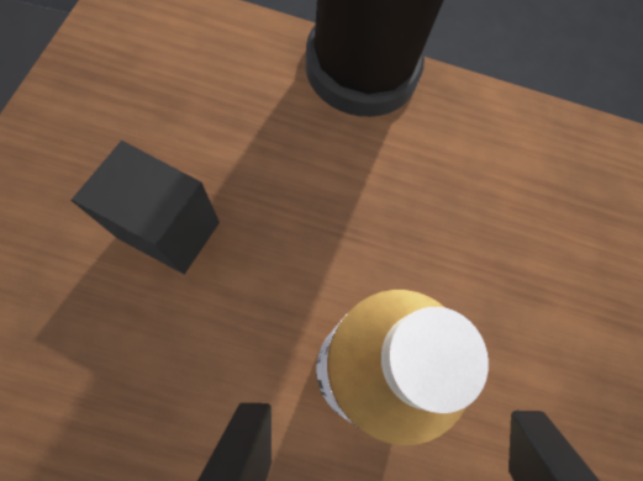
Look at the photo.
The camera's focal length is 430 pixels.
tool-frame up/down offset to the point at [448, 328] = Up by 3.0 cm
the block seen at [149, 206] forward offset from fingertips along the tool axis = 9.0 cm
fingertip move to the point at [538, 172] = Right by 12.6 cm, then up by 8.3 cm, then forward by 21.0 cm
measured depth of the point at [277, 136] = 30.8 cm
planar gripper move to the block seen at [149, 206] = Left by 11.3 cm, then up by 6.3 cm
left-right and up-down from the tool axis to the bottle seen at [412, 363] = Right by 0.7 cm, then up by 2.1 cm
